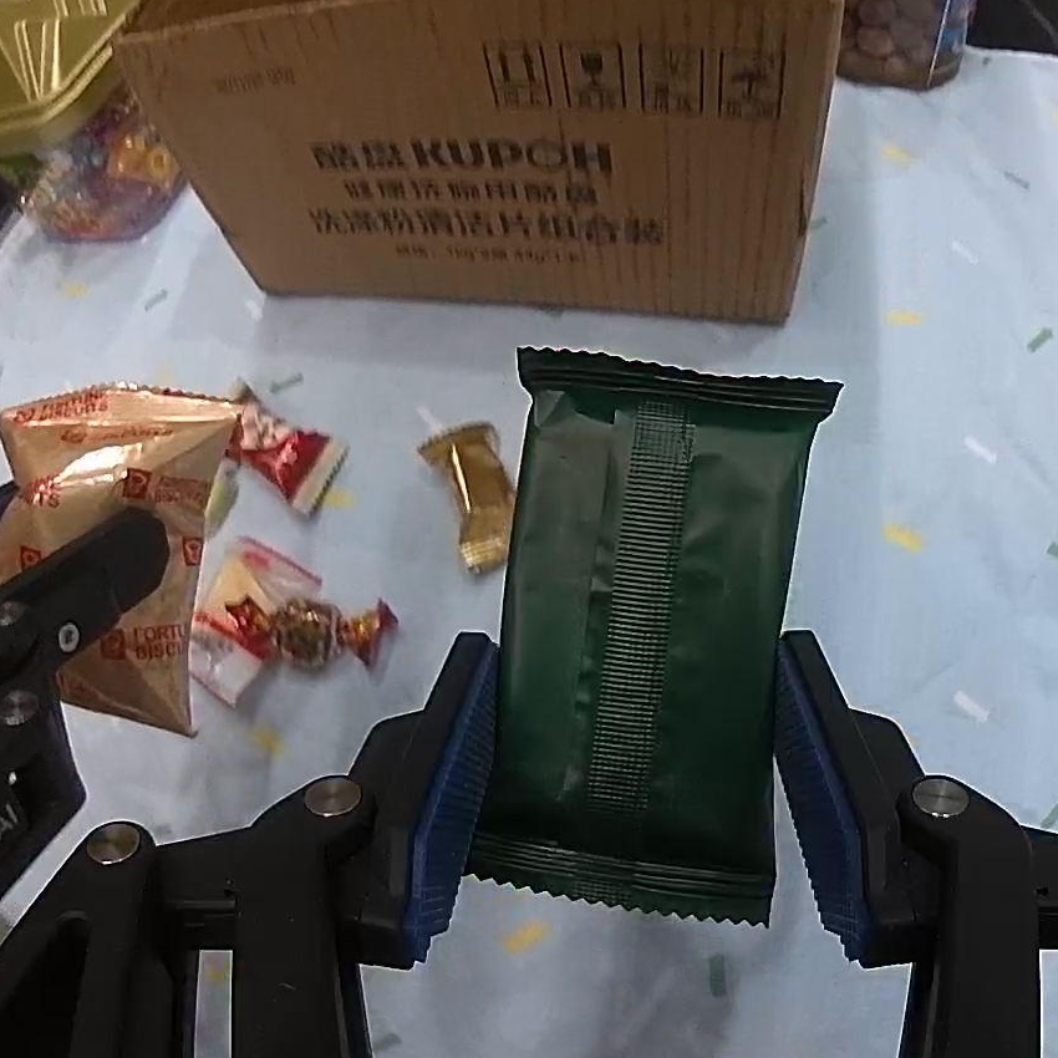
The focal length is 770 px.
[request] dist the white cloth at pixel [1054, 557] to the dark green packet at pixel [660, 483]? Reply in plain English.
[reply] In the real scene, the white cloth at pixel [1054, 557] and the dark green packet at pixel [660, 483] are separated by 20.0 centimetres, point to point.
[request] How much jaw opening does the dark green packet require? Reply in plain English.
[reply] For the dark green packet, the width is 4.3 centimetres.
[request] Give me the depth of the white cloth at pixel [1054, 557]. Reply in plain English.
[reply] In this image, the depth of the white cloth at pixel [1054, 557] is roughly 24.9 centimetres.
